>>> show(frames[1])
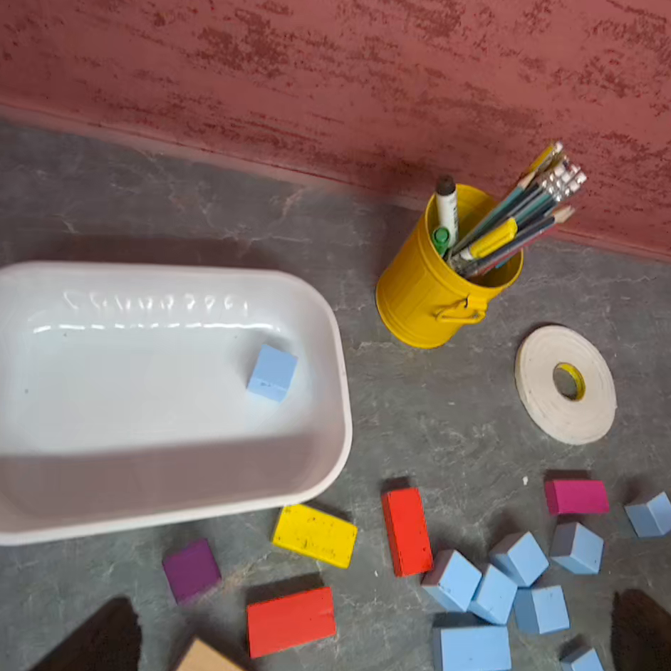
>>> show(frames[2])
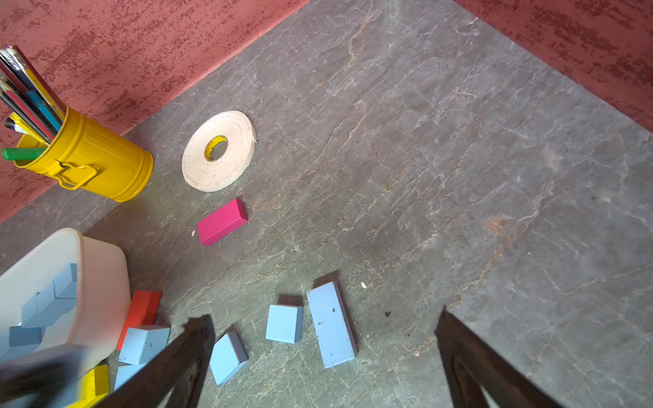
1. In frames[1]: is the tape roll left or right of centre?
right
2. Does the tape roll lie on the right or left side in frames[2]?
left
